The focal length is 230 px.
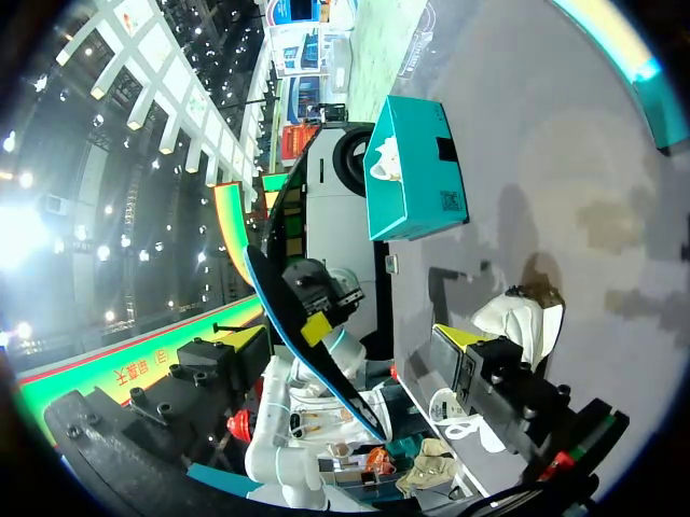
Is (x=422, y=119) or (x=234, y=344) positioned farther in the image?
(x=422, y=119)

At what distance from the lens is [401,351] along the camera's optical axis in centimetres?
90.7

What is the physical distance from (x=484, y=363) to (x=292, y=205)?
2.928 meters

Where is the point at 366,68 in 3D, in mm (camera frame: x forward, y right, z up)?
(3776, 341, 3844)

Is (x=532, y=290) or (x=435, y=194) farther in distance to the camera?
(x=435, y=194)

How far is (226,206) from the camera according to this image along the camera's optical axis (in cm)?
595.3

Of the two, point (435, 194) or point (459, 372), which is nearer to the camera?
point (459, 372)

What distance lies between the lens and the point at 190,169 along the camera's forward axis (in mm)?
5011

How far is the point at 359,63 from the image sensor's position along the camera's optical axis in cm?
421.8

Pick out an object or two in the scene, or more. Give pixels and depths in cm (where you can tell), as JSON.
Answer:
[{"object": "insole", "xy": [283, 307], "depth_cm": 19.8}, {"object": "table", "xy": [598, 162]}]

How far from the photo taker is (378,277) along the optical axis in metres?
2.803

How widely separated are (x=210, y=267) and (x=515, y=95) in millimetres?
7506

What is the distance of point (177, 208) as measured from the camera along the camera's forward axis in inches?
188.70

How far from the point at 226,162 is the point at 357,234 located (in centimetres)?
593.0

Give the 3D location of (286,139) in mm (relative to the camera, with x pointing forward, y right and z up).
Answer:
(6313, -1971, 3353)

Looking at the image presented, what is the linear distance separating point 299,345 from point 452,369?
0.450ft

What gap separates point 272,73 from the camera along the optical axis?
6259mm

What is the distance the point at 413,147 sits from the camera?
1.376 ft
